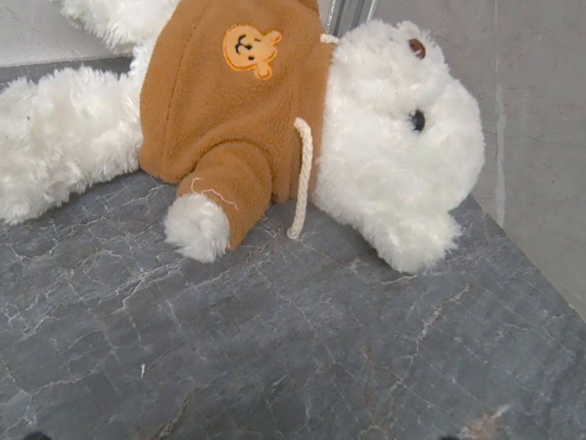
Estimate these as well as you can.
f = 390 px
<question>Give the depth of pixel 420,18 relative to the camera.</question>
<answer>about 41.0 centimetres</answer>
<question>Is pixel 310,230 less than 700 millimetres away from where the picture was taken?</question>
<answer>yes</answer>
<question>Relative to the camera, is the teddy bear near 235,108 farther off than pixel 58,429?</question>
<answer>yes</answer>
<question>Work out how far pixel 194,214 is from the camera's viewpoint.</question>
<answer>about 19.2 centimetres</answer>
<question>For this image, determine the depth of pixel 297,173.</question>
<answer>about 23.5 centimetres</answer>
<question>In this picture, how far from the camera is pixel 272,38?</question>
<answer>about 23.1 centimetres</answer>
